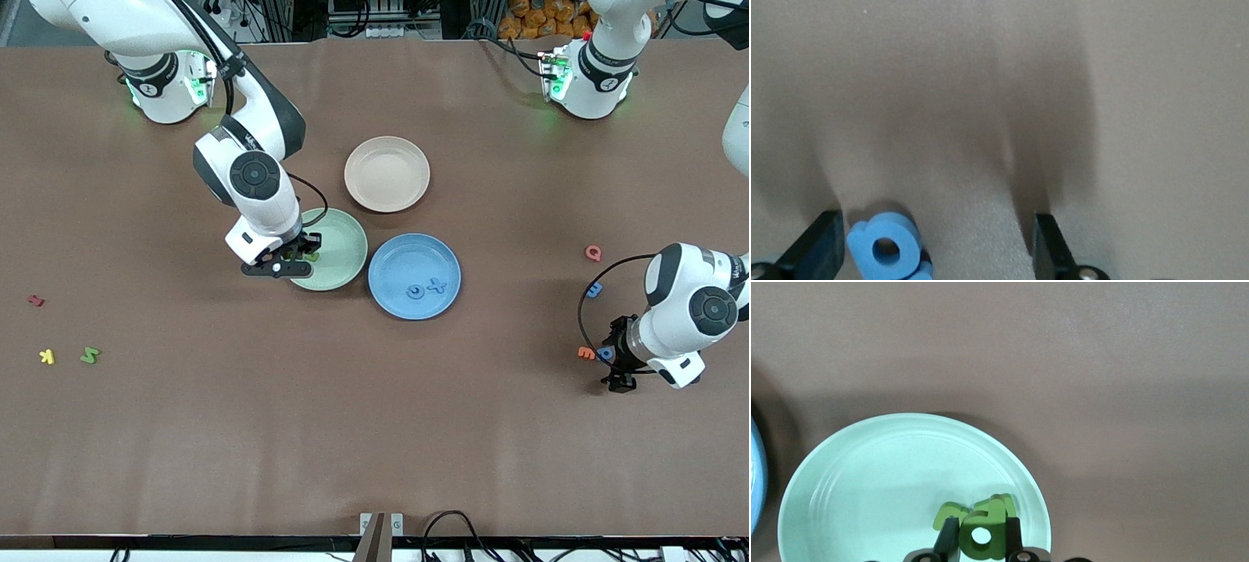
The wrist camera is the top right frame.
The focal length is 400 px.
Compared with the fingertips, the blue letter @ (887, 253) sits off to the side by 1.9 cm to the left.
